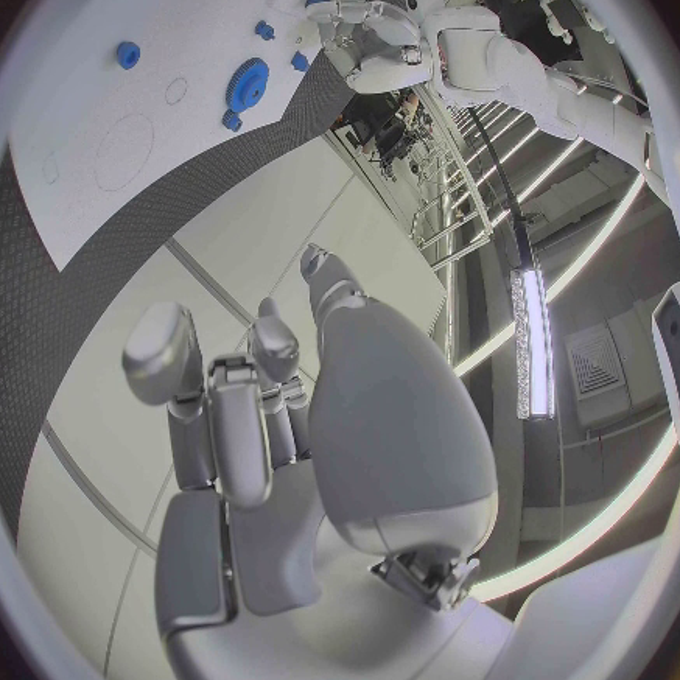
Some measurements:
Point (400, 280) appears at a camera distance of 135.8 cm.
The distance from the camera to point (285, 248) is 104.7 cm.
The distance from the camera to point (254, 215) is 93.0 cm.
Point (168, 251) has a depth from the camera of 71.4 cm.
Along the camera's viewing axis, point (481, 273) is 261.8 cm out.
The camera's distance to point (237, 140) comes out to 25.0 cm.
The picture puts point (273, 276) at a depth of 102.3 cm.
